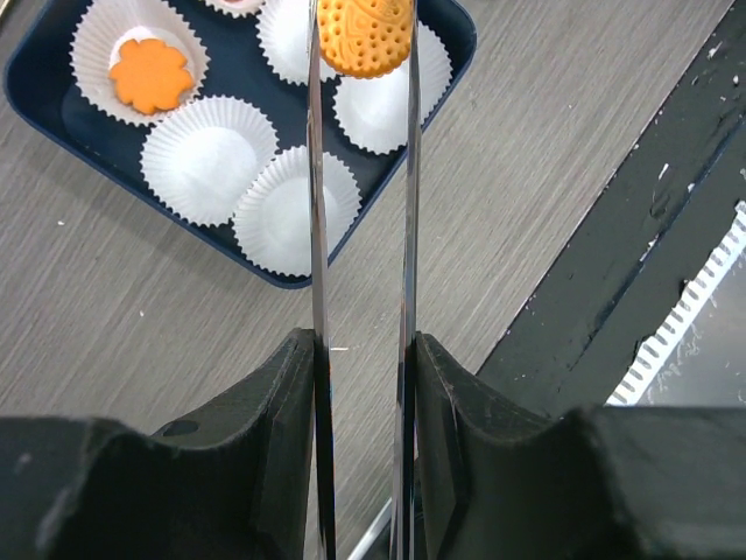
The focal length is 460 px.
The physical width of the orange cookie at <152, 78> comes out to 3.8 centimetres.
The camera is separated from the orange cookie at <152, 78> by 26.2 centimetres.
